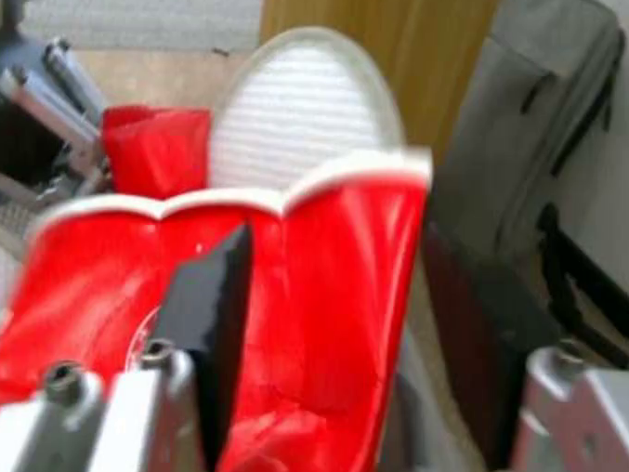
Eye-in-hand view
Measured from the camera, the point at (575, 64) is 75.0 cm away.
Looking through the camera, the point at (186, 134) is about 18.9 cm away.
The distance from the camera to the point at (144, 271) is 15.5 cm.
